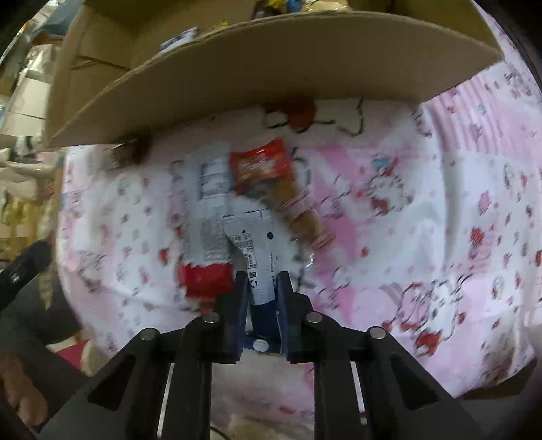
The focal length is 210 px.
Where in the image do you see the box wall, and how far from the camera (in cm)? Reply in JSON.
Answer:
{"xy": [271, 68], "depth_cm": 7.4}

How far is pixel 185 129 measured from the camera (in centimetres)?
15.0

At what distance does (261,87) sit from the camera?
0.328ft

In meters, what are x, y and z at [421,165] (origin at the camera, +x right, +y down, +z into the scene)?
(0.100, -0.038, 0.099)

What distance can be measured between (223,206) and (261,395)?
143 millimetres

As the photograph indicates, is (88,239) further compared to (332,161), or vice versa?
(88,239)

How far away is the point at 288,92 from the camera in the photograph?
0.11 meters

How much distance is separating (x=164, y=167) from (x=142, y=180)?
0.03 m

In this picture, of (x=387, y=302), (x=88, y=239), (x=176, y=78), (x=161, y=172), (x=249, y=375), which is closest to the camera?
(x=176, y=78)

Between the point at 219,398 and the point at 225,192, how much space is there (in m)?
0.17

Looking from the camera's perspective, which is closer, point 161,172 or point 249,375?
point 249,375

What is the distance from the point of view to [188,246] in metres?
0.13

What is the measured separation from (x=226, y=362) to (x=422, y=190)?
13.7 centimetres

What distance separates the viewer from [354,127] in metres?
0.12

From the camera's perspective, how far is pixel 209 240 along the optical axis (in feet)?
0.41

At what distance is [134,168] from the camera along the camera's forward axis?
0.17 metres

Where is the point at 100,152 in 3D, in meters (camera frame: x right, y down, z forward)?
(-0.193, -0.087, 0.182)

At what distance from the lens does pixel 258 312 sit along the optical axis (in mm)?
111
